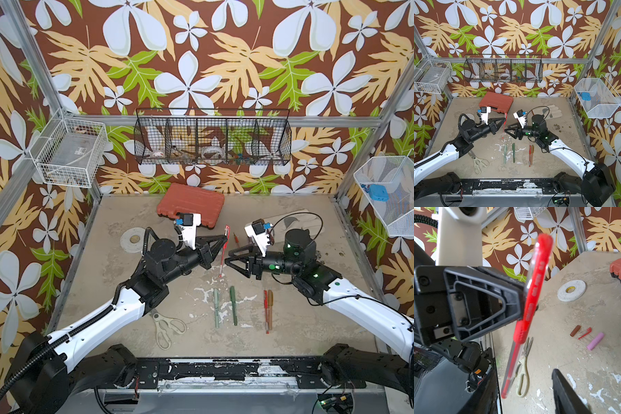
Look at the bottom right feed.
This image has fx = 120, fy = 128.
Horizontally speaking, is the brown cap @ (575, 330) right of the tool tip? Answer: yep
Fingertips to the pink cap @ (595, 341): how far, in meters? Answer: 0.304 m
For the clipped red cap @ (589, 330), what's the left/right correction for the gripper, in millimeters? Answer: 210 mm to the right
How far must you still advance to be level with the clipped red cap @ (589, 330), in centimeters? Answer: 23.0 cm
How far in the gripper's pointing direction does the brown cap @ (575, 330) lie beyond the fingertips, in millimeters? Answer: 249 mm
